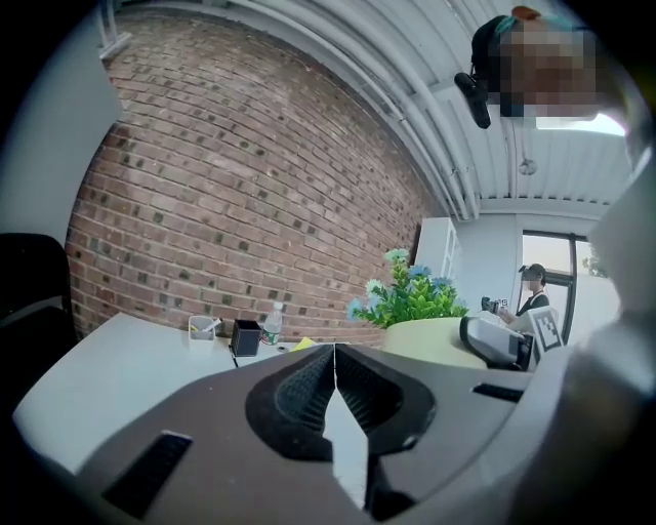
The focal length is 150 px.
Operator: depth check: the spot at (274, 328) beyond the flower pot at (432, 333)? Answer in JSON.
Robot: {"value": true}
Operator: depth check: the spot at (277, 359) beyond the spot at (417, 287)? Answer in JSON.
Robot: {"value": false}
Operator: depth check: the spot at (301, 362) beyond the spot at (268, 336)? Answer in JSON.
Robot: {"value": false}
